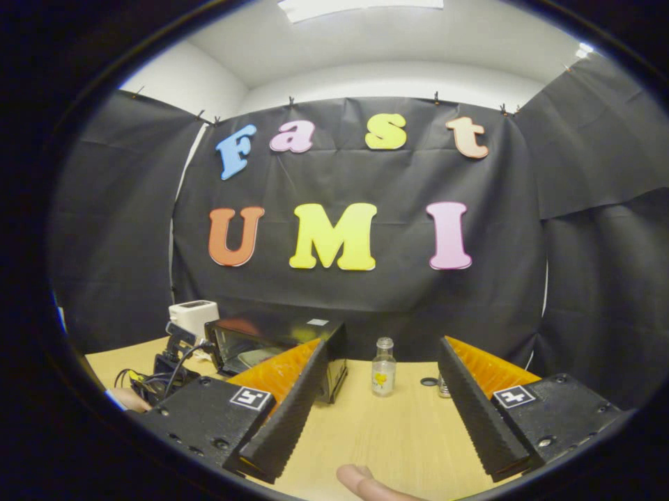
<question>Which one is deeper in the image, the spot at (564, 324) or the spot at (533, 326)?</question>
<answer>spot at (533, 326)</answer>
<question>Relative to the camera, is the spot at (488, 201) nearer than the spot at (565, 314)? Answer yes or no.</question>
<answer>no</answer>
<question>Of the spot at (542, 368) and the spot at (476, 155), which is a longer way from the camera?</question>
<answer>spot at (476, 155)</answer>
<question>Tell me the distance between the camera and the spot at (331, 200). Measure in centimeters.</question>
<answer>93.0</answer>
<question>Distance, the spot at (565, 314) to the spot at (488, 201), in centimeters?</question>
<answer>62.7</answer>
